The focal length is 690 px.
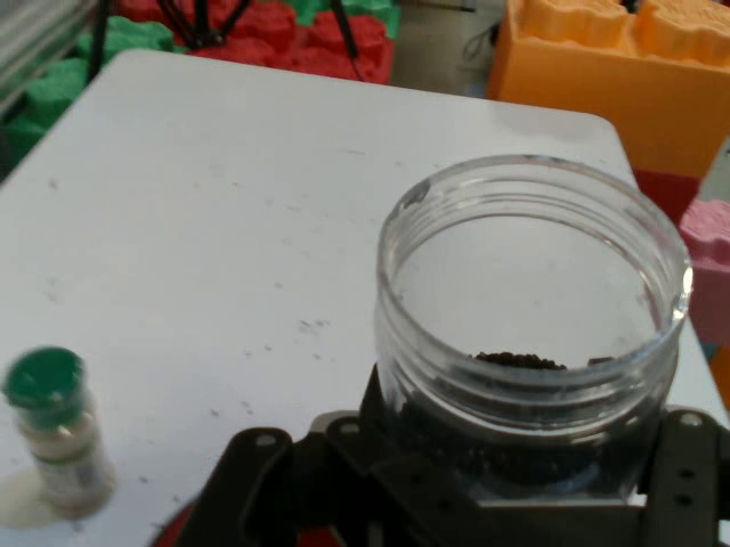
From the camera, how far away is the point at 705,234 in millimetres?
1001

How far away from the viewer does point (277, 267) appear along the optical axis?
0.57 m

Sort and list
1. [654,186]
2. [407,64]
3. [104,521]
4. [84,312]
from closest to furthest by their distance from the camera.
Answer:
[104,521]
[84,312]
[654,186]
[407,64]

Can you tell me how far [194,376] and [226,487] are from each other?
0.36 meters

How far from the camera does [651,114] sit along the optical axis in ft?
2.83

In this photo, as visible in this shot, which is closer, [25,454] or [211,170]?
[25,454]

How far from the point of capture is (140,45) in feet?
3.14

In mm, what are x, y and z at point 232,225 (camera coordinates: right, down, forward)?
(-117, -42, 603)

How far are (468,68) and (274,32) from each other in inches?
47.56

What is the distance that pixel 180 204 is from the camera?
0.62m

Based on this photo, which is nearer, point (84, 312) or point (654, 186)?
point (84, 312)

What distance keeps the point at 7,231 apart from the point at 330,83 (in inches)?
16.09

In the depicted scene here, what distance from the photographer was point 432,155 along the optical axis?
0.73m

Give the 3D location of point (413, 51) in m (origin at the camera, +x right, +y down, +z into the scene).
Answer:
(0.153, -0.707, 2.206)

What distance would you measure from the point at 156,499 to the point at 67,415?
9.1 centimetres

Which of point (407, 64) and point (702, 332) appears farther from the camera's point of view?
point (407, 64)

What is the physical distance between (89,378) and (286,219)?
0.739ft

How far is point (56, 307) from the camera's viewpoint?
508mm

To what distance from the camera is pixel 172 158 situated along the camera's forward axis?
26.37 inches

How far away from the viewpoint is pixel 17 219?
57.7 cm

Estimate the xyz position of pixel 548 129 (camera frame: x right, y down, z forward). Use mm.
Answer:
(209, -165, 793)

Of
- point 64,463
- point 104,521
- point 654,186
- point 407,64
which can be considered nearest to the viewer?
point 64,463

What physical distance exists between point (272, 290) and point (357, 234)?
106mm
